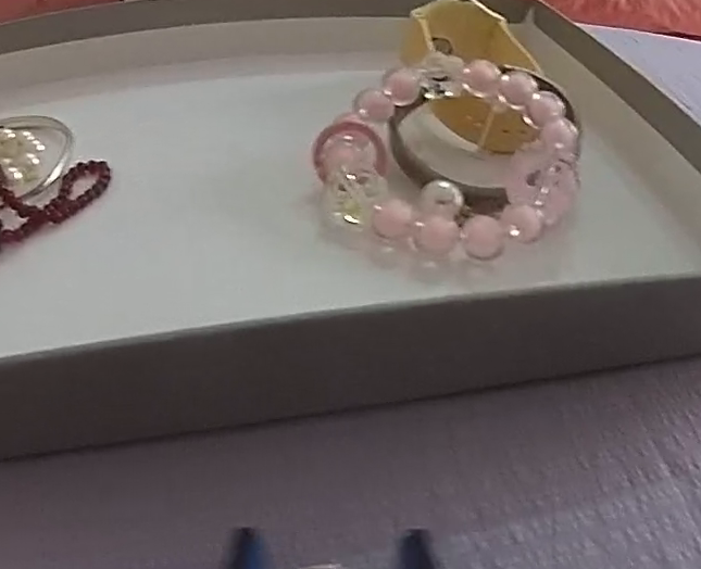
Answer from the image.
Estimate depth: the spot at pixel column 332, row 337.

12.9 centimeters.

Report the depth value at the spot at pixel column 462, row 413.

15.4 centimeters.

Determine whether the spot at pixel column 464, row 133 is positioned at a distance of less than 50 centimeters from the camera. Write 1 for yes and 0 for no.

1

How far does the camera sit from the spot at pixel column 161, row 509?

12.9 centimeters.

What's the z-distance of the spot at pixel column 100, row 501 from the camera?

12.9 centimeters.

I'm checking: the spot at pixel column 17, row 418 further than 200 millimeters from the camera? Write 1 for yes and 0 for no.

0

